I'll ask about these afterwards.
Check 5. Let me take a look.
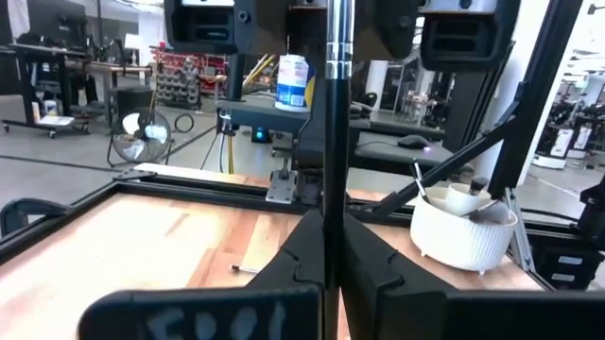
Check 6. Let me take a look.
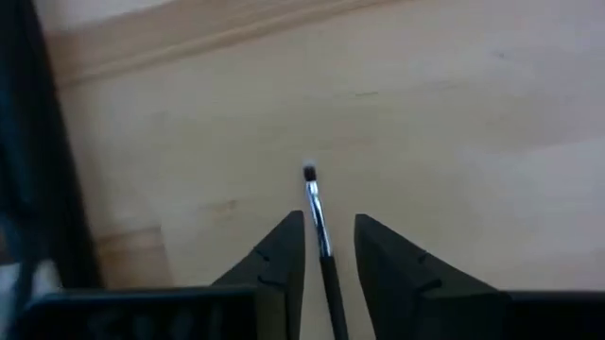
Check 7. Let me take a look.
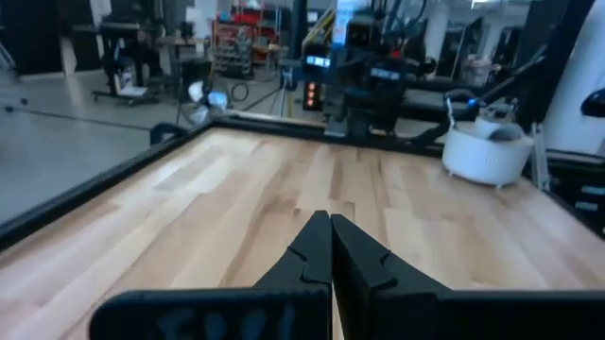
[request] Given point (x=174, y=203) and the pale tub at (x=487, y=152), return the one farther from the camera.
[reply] the pale tub at (x=487, y=152)
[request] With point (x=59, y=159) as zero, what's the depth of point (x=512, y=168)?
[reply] -1.597m
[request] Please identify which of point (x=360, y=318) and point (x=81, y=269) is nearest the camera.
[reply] point (x=360, y=318)
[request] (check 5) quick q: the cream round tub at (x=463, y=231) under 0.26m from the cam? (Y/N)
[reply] N
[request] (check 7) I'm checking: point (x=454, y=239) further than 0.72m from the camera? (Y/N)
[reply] N
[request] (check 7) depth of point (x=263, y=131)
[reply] 0.632m
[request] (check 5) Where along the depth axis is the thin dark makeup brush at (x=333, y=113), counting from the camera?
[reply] 0.087m
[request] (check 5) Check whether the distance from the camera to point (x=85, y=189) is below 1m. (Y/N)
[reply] N
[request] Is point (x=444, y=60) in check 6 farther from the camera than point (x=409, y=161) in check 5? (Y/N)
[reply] N
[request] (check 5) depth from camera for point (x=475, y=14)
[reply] 0.156m
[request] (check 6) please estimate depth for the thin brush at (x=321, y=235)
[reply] 0.134m
